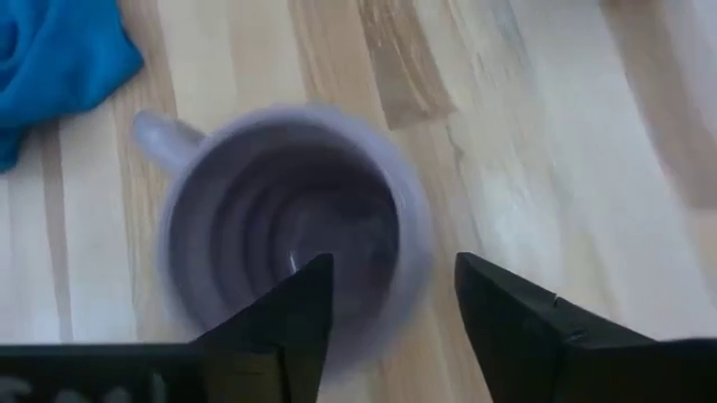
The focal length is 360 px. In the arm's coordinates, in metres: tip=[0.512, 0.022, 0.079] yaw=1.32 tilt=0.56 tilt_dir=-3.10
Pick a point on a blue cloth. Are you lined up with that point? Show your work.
Blue cloth: pixel (71, 57)
Spot straight below the gripper: (395, 264)
Error right in the picture ≈ -0.222 m
Error up in the picture ≈ 0.136 m
Picture right, in the arm's axes = (cos(yaw), sin(yaw)) = (cos(1.32), sin(1.32)) = (0.248, 0.969)
Picture up, in the arm's axes = (-sin(yaw), cos(yaw)) = (-0.969, 0.248)
Move = error right × picture right + error up × picture up = -0.222 × (0.248, 0.969) + 0.136 × (-0.969, 0.248) = (-0.187, -0.181) m
Target = tip + move = (0.512, 0.022) + (-0.187, -0.181) = (0.325, -0.159) m
Length of the move = √((-0.187)² + (-0.181)²) = 0.260 m
Lined up (within 0.02 m)? 0.260 ≥ 0.02, so no
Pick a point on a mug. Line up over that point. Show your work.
Mug: pixel (297, 188)
Spot straight below the gripper: (395, 264)
Error right in the picture ≈ -0.049 m
Error up in the picture ≈ 0.036 m
Picture right, in the arm's axes = (cos(yaw), sin(yaw)) = (cos(1.32), sin(1.32)) = (0.248, 0.969)
Picture up, in the arm's axes = (-sin(yaw), cos(yaw)) = (-0.969, 0.248)
Move = error right × picture right + error up × picture up = -0.049 × (0.248, 0.969) + 0.036 × (-0.969, 0.248) = (-0.047, -0.039) m
Target = tip + move = (0.512, 0.022) + (-0.047, -0.039) = (0.465, -0.017) m
Length of the move = √((-0.047)² + (-0.039)²) = 0.061 m
Lined up before the move (within 0.02 m)? 0.061 ≥ 0.02, so no
